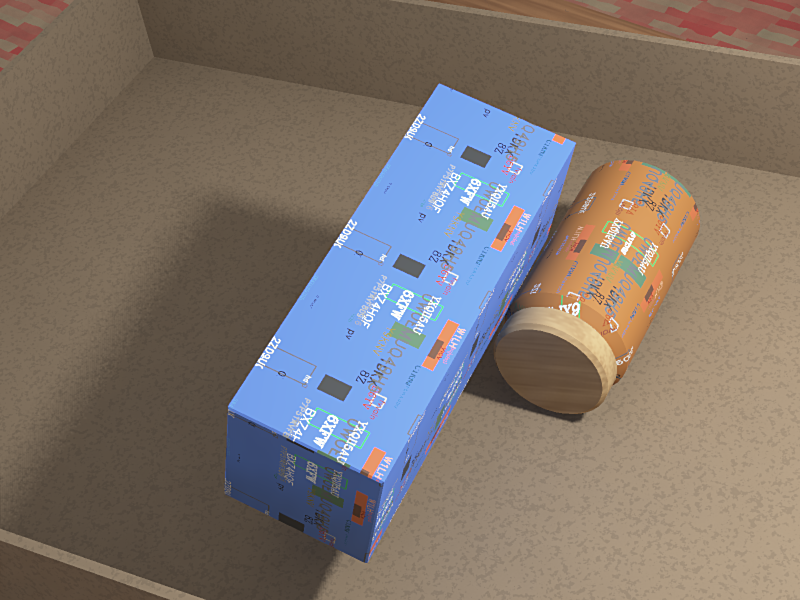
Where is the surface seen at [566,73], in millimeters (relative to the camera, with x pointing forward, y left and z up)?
(898, -90, 123)

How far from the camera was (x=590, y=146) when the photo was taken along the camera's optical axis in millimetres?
916

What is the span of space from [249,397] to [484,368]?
18.8 centimetres

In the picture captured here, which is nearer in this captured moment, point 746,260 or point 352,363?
point 352,363

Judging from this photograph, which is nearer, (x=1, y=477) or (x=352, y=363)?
(x=352, y=363)

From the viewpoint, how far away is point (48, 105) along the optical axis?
96.0 cm

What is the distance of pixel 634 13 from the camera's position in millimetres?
2210

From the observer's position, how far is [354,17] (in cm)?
94.1

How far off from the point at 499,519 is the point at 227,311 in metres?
0.205

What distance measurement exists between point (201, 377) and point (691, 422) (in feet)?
0.797

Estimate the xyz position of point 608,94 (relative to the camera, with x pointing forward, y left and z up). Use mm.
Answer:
(894, -113, 111)

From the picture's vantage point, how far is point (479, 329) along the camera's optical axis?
27.60 inches

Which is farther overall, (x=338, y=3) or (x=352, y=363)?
(x=338, y=3)

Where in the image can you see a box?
(394, 323)

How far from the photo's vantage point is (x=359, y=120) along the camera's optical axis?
96.4 centimetres

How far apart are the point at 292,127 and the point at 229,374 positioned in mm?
200

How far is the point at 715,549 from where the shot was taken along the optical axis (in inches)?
27.79

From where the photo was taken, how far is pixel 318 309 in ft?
2.200
